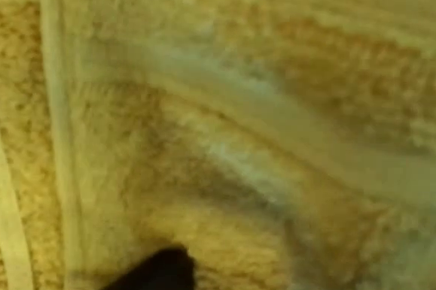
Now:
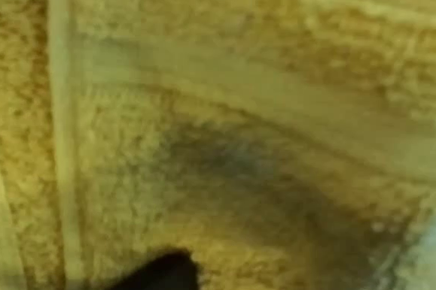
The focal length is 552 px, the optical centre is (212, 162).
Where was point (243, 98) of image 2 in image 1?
moved
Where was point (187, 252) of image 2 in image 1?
moved
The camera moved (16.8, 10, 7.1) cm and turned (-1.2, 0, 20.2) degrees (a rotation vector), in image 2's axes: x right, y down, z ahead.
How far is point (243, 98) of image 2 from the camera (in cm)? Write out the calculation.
Match in image 1: it moved, so can't triangulate
Depth by eye ~ 11.8 cm
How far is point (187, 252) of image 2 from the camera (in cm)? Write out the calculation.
Match in image 1: it moved, so can't triangulate
Depth by eye ~ 13.4 cm
